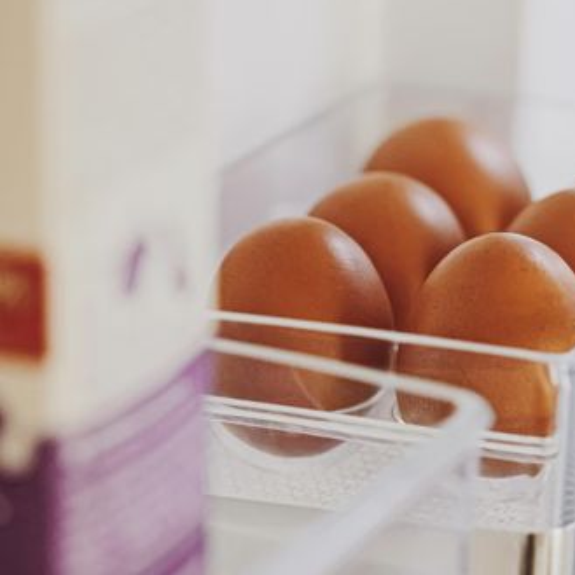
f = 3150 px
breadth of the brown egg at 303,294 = 4.1 cm
